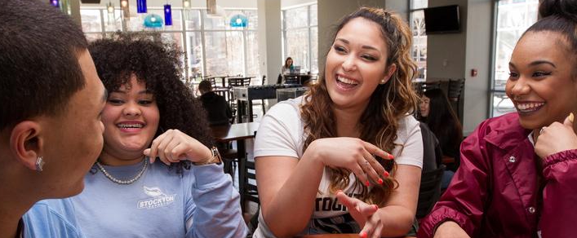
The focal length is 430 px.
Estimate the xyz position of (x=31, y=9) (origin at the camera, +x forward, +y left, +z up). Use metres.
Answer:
(0.63, 0.39, 0.17)

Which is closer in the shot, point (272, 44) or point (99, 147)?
point (99, 147)

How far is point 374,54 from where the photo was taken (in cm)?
169

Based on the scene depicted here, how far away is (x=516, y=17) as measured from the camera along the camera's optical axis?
26.9 ft

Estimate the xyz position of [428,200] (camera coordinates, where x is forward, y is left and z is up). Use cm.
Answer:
(257, -83, -48)

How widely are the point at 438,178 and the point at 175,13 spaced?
13.7 meters

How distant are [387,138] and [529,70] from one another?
54cm

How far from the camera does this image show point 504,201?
152cm

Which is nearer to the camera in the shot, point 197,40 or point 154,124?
point 154,124

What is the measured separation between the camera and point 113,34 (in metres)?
1.72

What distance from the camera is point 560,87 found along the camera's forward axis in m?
1.36

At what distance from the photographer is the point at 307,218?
1440 mm

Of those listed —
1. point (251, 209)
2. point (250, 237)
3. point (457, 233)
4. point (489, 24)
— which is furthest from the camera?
point (489, 24)

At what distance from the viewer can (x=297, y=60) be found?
1538 centimetres

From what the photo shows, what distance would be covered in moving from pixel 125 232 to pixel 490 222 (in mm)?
1284

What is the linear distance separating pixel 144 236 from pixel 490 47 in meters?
8.75

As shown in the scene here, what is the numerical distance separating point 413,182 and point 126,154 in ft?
3.41

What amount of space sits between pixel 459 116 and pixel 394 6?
289cm

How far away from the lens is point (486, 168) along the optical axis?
1567mm

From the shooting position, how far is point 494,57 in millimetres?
8724

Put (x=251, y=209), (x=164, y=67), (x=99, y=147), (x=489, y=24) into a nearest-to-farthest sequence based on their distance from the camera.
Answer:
(x=99, y=147)
(x=164, y=67)
(x=251, y=209)
(x=489, y=24)

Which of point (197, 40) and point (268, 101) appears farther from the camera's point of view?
point (197, 40)

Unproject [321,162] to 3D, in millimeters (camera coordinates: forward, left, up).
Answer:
(1370, -103, -139)
